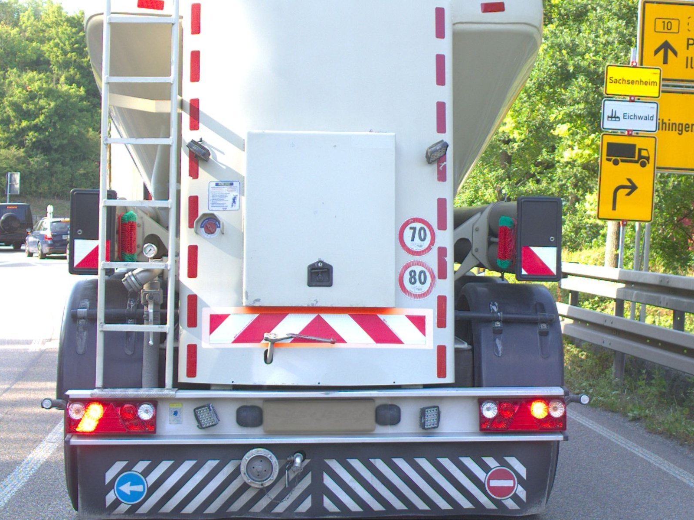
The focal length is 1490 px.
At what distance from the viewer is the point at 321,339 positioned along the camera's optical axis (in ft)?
23.3

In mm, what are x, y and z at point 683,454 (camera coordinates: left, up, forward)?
(-2343, -1346, 10315)

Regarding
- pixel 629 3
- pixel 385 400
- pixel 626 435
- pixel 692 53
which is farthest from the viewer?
pixel 629 3

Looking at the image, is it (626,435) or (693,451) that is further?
(626,435)

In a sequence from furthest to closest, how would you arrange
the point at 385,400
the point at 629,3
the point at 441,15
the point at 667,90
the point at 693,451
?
the point at 629,3
the point at 667,90
the point at 693,451
the point at 385,400
the point at 441,15

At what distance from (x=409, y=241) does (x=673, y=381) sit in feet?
19.0

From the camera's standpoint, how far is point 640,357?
1285 centimetres

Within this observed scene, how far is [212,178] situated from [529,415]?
194 cm

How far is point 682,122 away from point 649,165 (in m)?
2.08

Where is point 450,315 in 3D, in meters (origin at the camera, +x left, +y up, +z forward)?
(-0.50, -0.27, 7.25)

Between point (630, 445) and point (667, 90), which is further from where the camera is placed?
point (667, 90)

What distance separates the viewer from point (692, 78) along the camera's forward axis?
17.5 m

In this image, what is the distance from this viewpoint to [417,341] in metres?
7.16

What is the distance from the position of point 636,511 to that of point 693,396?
4.22m

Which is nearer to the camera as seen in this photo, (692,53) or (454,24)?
(454,24)

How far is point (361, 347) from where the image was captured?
710cm

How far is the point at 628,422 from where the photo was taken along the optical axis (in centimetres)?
1198

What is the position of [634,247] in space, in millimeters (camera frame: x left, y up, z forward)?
(-5919, 250, 30502)

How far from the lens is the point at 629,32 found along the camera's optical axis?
23.1 m

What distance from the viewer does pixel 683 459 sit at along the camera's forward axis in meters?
10.2

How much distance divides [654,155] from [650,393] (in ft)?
11.0

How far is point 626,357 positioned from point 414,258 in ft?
24.0

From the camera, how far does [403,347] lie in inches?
281
